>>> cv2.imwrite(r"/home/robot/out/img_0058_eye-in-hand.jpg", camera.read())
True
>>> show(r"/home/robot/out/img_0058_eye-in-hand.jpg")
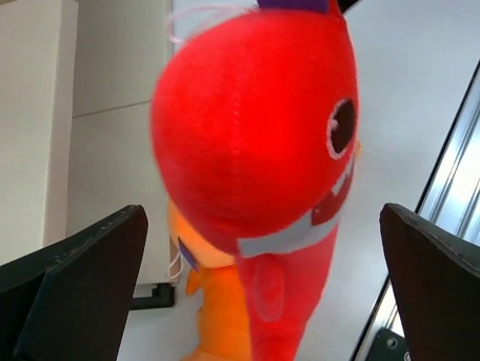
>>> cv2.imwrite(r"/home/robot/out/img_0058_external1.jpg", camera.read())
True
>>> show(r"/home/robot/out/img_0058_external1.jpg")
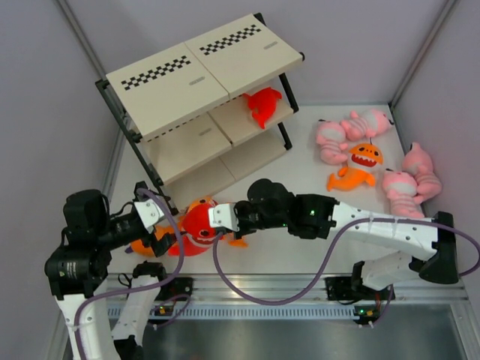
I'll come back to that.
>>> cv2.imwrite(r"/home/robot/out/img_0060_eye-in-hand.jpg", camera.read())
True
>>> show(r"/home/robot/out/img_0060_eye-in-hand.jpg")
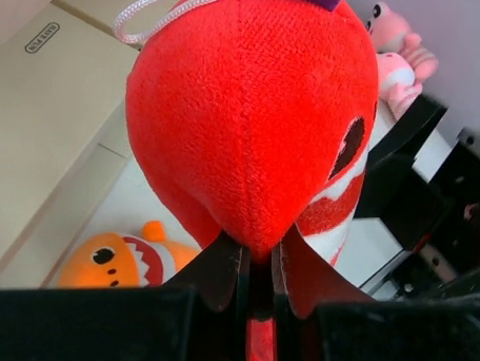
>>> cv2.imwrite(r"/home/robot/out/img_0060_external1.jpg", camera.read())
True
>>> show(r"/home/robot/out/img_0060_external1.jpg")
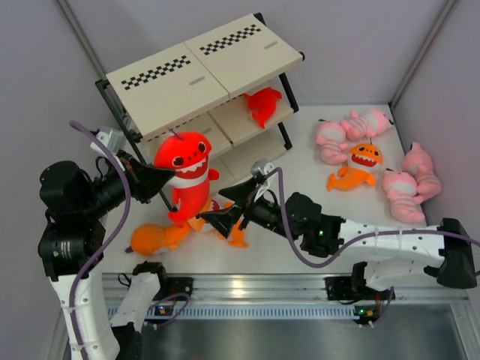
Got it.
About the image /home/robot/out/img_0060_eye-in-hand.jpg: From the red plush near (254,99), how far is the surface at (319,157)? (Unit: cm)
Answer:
about 2.5 cm
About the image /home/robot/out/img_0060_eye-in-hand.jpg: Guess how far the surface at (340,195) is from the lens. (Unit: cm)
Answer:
about 15.3 cm
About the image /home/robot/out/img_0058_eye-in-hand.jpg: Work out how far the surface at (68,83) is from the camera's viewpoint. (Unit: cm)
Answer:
about 32.9 cm
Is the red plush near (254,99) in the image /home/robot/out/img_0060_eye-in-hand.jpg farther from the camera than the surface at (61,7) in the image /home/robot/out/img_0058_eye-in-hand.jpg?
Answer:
no
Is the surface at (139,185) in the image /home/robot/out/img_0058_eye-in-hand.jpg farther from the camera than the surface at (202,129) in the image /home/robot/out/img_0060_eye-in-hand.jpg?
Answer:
yes
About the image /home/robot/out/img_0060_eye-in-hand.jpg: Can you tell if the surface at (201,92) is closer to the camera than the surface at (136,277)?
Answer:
yes
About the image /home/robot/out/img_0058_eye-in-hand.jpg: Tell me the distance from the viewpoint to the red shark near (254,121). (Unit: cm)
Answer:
about 14.2 cm
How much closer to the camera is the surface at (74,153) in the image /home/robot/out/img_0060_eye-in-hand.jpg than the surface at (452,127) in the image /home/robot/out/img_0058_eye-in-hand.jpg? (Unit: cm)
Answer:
12.9 cm
